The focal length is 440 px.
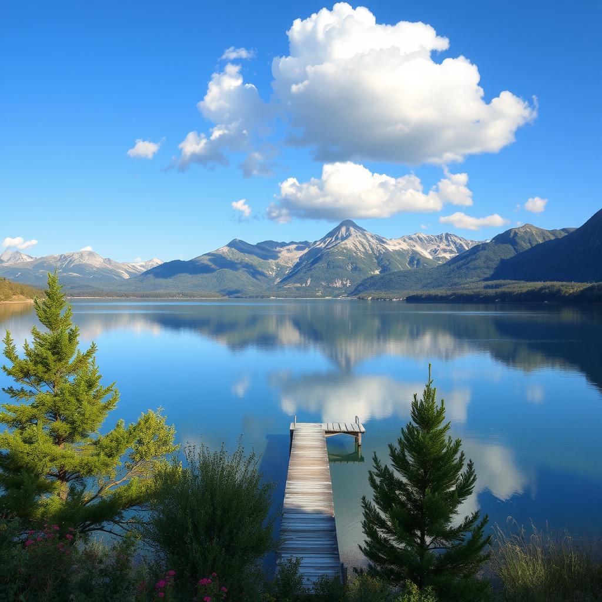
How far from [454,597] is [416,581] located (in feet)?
4.35

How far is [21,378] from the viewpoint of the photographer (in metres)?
20.4

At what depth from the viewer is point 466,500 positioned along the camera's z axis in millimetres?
25328

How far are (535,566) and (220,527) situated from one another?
1236cm

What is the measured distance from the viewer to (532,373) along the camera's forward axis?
65.7 m

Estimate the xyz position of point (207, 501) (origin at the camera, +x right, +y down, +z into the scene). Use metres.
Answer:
(-2.77, 5.92, 13.13)

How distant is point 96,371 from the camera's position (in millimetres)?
21109

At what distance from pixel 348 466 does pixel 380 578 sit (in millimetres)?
16921

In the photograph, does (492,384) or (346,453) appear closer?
(346,453)

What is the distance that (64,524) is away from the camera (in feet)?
53.2

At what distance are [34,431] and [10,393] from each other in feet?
9.14

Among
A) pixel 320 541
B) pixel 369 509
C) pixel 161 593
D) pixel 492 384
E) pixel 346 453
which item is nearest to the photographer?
pixel 161 593

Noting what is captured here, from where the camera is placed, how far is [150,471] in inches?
884

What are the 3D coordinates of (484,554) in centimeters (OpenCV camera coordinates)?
(781, 1076, 1888)

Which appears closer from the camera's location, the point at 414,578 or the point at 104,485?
the point at 414,578

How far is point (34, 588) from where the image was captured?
1046 cm

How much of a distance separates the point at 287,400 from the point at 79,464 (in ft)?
108

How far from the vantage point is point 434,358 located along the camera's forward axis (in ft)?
259

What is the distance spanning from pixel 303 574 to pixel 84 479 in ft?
51.8

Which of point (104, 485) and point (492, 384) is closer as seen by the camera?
point (104, 485)

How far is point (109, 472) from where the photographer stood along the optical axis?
20.0 metres

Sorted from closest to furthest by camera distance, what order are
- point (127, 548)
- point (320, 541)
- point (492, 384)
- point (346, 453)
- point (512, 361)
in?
point (127, 548) → point (320, 541) → point (346, 453) → point (492, 384) → point (512, 361)

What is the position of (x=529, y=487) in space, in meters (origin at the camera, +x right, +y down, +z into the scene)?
(14.18, 11.59, 27.58)
